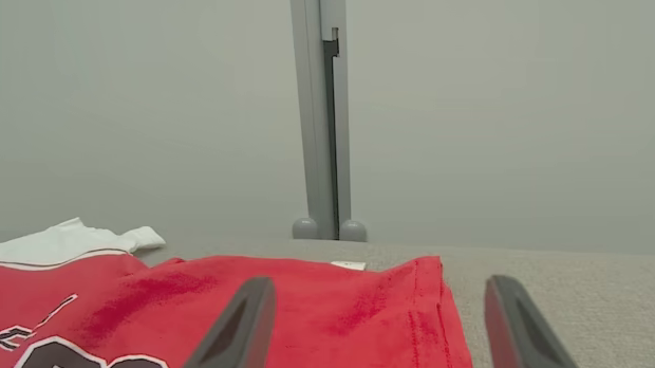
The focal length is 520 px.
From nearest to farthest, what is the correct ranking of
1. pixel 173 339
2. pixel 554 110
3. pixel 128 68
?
pixel 173 339
pixel 554 110
pixel 128 68

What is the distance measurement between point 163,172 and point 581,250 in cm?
60.9

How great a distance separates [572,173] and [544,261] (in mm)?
325

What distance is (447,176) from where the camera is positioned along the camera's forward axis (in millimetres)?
705

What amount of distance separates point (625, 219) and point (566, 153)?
0.126 metres

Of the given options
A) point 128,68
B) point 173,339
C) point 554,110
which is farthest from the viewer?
point 128,68

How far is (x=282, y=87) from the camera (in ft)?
2.334

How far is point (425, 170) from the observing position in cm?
70.9

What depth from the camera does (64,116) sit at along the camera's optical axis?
78.9 cm

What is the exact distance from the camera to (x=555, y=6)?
60.8 cm

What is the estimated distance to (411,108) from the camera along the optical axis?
2.246 ft

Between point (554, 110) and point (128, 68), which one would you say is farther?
point (128, 68)

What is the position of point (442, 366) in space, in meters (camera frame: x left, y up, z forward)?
(-0.058, -0.093, 0.253)

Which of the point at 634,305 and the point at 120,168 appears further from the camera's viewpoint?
the point at 120,168

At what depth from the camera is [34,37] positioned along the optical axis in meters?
0.755

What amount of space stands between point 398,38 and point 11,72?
54.3 centimetres

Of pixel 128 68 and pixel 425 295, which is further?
pixel 128 68

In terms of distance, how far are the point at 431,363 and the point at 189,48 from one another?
0.580 metres

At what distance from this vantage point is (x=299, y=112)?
0.719 metres

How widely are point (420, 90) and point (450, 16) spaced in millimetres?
93

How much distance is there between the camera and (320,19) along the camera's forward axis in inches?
26.67

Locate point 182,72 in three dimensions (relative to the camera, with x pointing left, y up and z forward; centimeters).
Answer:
(19.2, 14.6, 73.1)

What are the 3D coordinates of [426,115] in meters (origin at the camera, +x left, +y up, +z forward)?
(-0.128, 0.088, 0.685)
